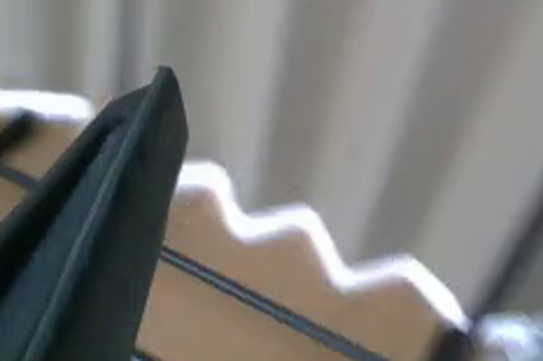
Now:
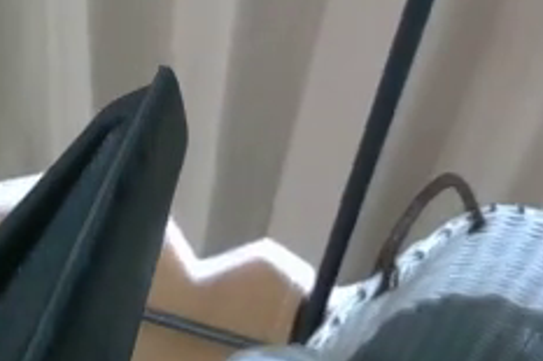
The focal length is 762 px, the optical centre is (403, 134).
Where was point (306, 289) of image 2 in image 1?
[446, 316]
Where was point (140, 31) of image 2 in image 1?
[330, 35]
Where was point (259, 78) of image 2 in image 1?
[440, 97]
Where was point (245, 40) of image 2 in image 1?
[434, 57]
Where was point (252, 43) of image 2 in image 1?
[441, 61]
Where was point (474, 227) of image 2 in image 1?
out of view
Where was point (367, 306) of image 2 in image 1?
out of view
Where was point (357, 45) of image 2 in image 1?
out of view
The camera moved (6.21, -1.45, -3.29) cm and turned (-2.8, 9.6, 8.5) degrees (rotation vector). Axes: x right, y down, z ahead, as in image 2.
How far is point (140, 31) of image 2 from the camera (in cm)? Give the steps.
Same point in image 1: (330, 35)
Lens distortion: small
With the camera's turn undone = (330, 35) rotated by (2.8, -9.6, -8.5) degrees = (180, 15)
Disparity in x = 180 - 140 = 40 px
Pixels from centre = 180 - 403 = -223 px
Depth = (focal length * move right - pixels from centre * move ahead) / disparity = (762 * 6.21 - (-223) * (-3.29)) / 40 = (4732.02 - 733.67) / 40 = 3998.35 / 40 = 100.0 cm
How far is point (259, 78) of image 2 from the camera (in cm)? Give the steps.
Same point in image 1: (440, 97)
Lens distortion: small
With the camera's turn undone = (440, 97) rotated by (2.8, -9.6, -8.5) degrees = (303, 64)
Disparity in x = 303 - 259 = 44 px
Pixels from centre = 303 - 403 = -100 px
Depth = (focal length * move right - pixels from centre * move ahead) / disparity = (762 * 6.21 - (-100) * (-3.29)) / 44 = (4732.02 - 329) / 44 = 4403.02 / 44 = 100.1 cm
